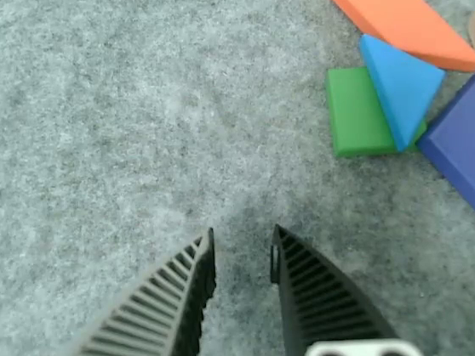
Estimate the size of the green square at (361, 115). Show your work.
Real size: about 3.4 cm
Edge pixels: (355, 68), (366, 154)
Size in the image = sqrt((366 - 355)^2 + (154 - 68)^2) = 87 px
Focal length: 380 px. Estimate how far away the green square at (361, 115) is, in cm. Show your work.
Depth = focal length * real size / size in the image = 380 * 3.4 / 87 = 14.9 cm
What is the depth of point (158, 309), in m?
0.093
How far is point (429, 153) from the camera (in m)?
0.143
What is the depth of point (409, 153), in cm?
14.9
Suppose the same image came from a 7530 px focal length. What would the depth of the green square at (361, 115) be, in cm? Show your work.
Depth = focal length * real size / size in the image = 7530 * 3.4 / 87 = 294.3 cm
